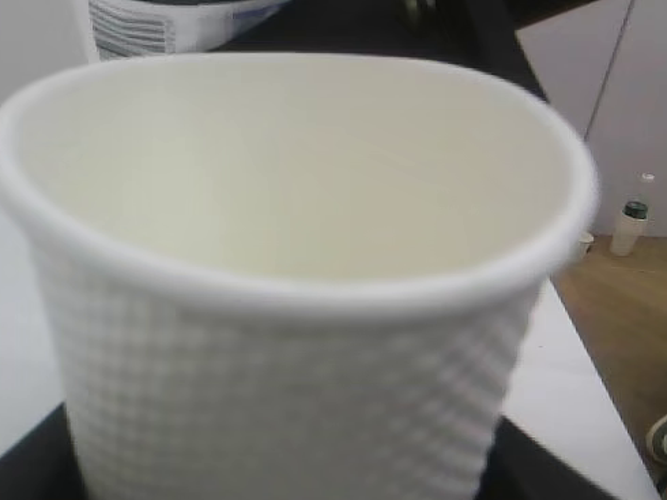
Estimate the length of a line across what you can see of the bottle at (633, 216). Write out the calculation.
Physical span ≈ 23.9 cm
Edge pixels: (621, 255), (648, 173)
Span in pixels = √((648 − 621)² + (255 − 173)²) = 86 px
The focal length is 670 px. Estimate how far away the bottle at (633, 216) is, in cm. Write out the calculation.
Depth = focal length × physical span ÷ span in pixels = 670 × 23.9 ÷ 86 = 186.2 cm
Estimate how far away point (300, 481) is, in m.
0.067
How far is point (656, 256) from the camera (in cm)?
185.9
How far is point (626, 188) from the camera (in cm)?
174.1
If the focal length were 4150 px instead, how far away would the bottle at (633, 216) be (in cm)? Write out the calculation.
Depth = focal length × physical span ÷ span in pixels = 4150 × 23.9 ÷ 86 = 1153.3 cm
